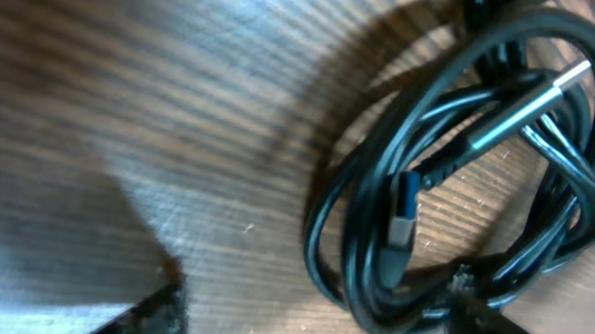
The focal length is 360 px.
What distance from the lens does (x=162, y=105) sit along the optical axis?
2.93 inches

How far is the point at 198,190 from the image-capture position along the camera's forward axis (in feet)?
0.28

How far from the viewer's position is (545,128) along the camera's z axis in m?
0.10

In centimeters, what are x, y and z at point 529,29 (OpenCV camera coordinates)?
(5.5, -3.2, 8.2)

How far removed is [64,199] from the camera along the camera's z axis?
7.6 cm

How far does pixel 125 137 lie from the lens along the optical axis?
2.94 inches

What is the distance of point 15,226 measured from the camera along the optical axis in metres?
0.07

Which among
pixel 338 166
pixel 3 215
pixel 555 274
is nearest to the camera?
pixel 3 215

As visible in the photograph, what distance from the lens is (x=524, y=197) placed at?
0.14 metres

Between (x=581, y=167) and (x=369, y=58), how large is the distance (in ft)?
0.25

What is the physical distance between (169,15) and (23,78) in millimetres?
26

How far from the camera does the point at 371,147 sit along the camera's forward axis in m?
0.08

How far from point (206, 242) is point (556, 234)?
0.418 ft

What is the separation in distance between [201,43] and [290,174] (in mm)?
38

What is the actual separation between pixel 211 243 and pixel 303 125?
0.04 metres

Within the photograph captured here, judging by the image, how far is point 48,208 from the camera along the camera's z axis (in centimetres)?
7.6

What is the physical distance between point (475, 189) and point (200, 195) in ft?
0.32

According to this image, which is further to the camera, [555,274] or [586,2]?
[555,274]

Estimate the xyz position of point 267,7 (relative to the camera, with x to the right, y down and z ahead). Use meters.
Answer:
(-0.006, -0.032, 0.073)

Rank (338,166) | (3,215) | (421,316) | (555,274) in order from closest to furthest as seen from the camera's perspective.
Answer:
(3,215) → (338,166) → (421,316) → (555,274)

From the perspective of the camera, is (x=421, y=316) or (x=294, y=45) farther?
(x=421, y=316)

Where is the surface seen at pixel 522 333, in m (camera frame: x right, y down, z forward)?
(0.042, 0.031, 0.064)

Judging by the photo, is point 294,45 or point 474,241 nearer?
point 294,45
